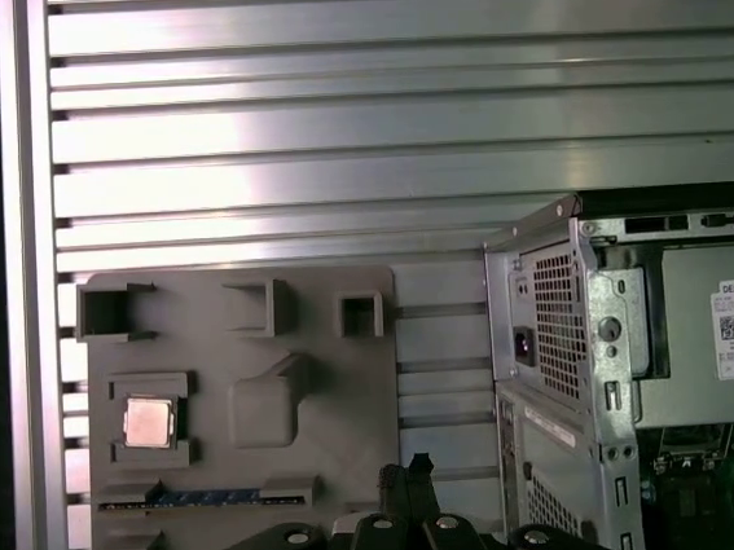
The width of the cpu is 3.5 cm.
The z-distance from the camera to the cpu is 34.9 cm.
